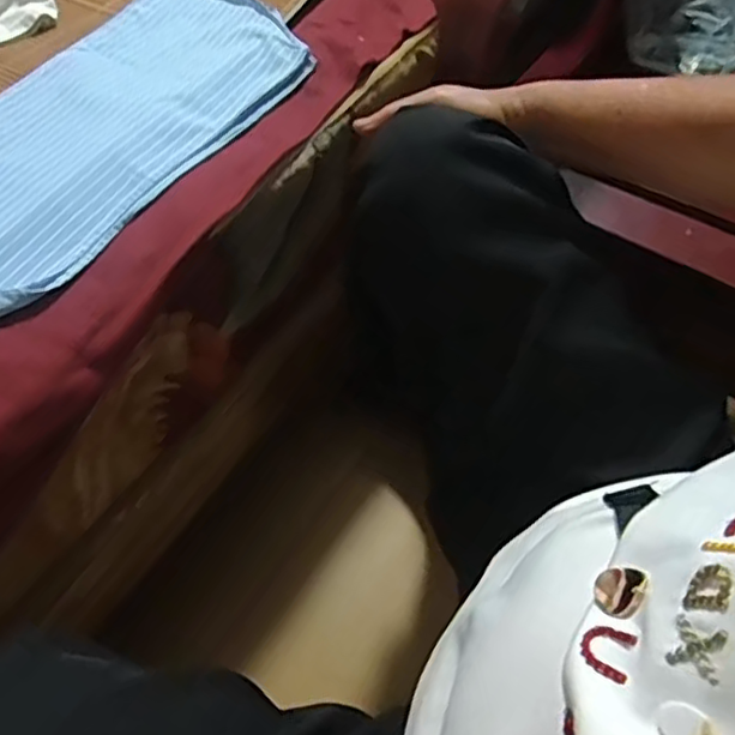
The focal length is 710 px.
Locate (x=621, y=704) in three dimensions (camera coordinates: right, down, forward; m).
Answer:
(0.080, 0.107, 0.247)

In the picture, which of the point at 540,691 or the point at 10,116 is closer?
the point at 540,691

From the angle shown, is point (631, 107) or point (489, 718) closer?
point (489, 718)

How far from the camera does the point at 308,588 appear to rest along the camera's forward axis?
2.385ft

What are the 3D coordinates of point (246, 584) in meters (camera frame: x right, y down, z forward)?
(-0.118, 0.206, 0.693)

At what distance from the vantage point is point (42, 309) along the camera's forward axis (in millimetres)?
491

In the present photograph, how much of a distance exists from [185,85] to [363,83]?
0.170 metres

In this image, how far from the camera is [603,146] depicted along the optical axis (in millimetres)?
479

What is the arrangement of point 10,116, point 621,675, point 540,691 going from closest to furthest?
point 621,675 → point 540,691 → point 10,116

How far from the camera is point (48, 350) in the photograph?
1.560 ft

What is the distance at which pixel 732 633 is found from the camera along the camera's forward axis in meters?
0.234

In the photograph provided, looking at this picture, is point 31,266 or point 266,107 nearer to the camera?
point 31,266

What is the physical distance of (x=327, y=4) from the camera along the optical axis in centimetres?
69.9

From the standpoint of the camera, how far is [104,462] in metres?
0.569

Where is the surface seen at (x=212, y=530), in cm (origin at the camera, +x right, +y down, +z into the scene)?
(-15.0, 15.5, 68.8)

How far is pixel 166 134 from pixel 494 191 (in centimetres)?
30.5

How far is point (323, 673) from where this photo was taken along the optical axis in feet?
2.323

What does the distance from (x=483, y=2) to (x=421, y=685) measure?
52.3cm

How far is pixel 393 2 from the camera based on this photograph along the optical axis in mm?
714

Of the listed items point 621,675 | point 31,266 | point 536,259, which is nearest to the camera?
point 621,675

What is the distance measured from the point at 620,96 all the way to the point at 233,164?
0.977 ft

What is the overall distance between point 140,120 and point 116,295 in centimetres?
18.9

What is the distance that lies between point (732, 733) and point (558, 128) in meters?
0.380
